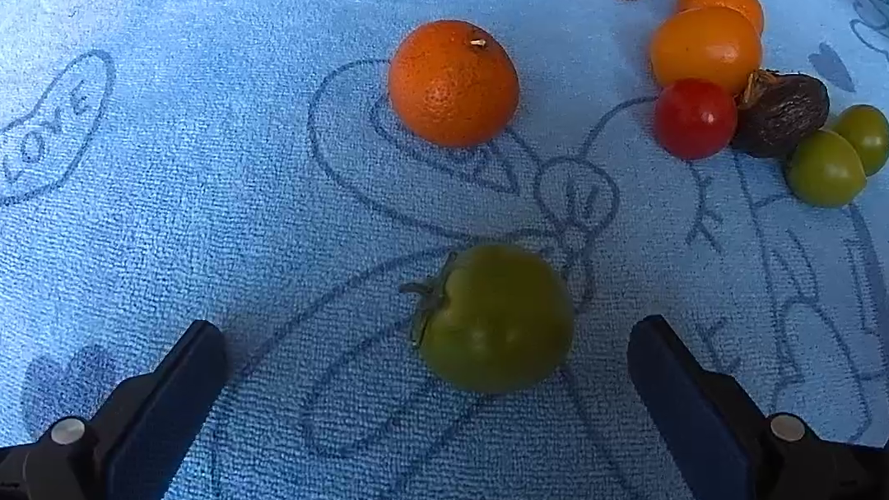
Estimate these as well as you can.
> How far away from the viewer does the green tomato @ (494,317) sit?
96 millimeters
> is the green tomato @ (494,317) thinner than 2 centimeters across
no
